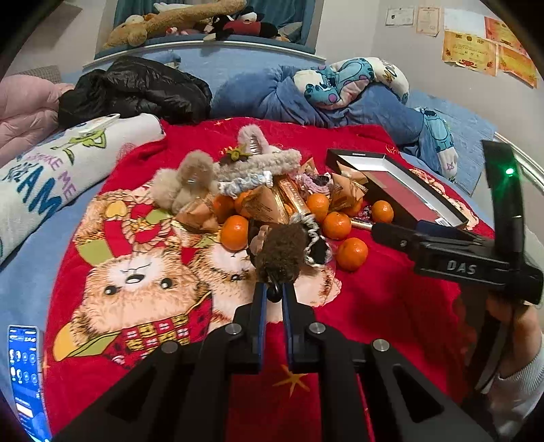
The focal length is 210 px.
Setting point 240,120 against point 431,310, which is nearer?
point 431,310

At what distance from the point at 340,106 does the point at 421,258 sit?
0.850 m

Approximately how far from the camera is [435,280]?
21.7 cm

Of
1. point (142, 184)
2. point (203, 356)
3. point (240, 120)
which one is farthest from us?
point (240, 120)

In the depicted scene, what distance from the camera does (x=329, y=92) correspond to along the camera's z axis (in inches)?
27.07

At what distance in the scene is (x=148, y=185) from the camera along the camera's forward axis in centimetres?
26.4

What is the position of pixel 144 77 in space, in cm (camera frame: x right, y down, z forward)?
(-44.7, -54.7, 46.9)

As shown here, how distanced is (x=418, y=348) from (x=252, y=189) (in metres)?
0.238

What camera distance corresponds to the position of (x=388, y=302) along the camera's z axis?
19.2 centimetres

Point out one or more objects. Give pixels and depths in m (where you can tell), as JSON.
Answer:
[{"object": "white printed pillow", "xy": [51, 177]}, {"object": "phone", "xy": [24, 367]}, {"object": "blue quilt", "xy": [272, 99], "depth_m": 0.689}, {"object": "black jacket", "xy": [136, 92], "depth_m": 0.469}]

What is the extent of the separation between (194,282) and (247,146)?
0.601 feet

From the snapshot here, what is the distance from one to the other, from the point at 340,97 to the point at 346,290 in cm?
82.2

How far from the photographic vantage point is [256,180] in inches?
8.17

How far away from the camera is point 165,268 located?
186 millimetres

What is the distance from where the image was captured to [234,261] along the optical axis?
216 millimetres

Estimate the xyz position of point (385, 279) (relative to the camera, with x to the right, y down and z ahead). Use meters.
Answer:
(0.134, 0.054, 0.217)

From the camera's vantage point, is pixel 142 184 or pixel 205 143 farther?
pixel 205 143

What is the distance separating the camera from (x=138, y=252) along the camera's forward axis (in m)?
0.193
